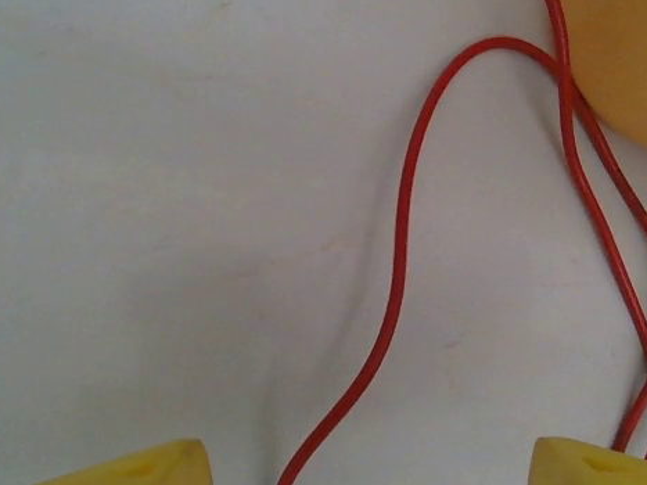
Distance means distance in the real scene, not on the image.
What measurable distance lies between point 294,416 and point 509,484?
6.3 centimetres

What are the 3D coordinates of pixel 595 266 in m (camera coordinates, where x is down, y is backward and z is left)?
(0.007, -0.153, -0.079)

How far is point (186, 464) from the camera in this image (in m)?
0.083

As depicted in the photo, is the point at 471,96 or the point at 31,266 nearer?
the point at 31,266

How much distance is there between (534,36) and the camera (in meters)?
0.156

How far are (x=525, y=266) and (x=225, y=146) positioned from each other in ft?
0.284

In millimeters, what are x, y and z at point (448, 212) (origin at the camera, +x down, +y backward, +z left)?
(-8, -145, -34)

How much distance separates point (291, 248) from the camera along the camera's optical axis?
0.135 metres

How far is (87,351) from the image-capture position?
123 mm

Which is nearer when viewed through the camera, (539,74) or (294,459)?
(294,459)

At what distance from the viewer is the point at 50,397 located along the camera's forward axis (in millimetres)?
121

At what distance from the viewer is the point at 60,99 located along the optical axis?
5.00 inches

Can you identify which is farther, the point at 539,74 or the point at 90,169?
the point at 539,74

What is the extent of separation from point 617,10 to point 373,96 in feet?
0.199

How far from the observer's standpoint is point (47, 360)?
12.1cm

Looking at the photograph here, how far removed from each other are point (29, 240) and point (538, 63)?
140mm

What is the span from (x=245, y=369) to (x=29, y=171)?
0.065m

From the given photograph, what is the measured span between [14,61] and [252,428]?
0.098 meters

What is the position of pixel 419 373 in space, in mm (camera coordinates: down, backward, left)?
(34, -139, -25)

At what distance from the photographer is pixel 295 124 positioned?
138mm

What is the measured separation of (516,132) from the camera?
0.151 metres
